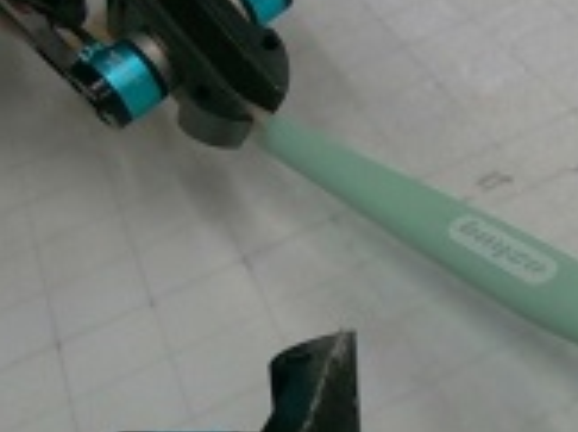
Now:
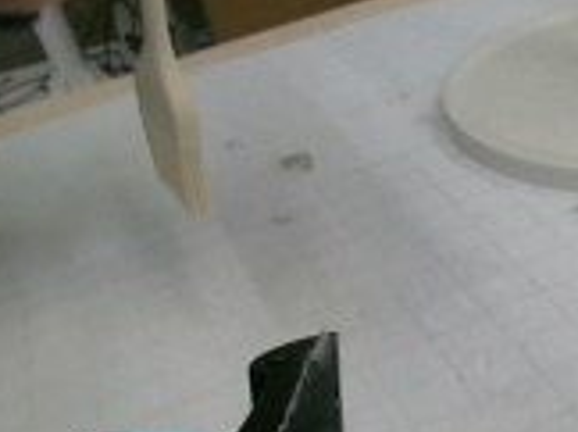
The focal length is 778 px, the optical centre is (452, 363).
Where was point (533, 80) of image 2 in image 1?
out of view
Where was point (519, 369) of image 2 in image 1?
[515, 72]
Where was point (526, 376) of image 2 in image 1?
[524, 79]
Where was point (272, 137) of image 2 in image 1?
out of view
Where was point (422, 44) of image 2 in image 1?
out of view
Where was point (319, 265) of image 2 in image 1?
out of view
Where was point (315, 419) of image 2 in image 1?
on the gripper
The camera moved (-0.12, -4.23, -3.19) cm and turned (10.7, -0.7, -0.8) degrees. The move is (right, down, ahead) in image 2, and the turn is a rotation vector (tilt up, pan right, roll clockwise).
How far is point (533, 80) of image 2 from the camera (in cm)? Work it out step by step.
Same point in image 1: out of view, so can't triangulate
Depth ≈ 40.8 cm
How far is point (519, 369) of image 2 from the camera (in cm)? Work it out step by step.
Same point in image 1: (515, 72)
Lens distortion: small
Without the rotation = (515, 72) rotated by (-10.7, 0.7, 0.8) degrees = (524, 229)
Parallax in y = 229 - 369 = -140 px
Pixels from centre = 229 - 363 = -134 px
Depth = (focal length × move down - pixels from centre × move ahead) / parallax = (778 × (-4.23) - (-134) × (-3.19)) / (-140) = (-3290.94 - 427.46) / (-140) = -3718.4 / (-140) = 26.6 cm
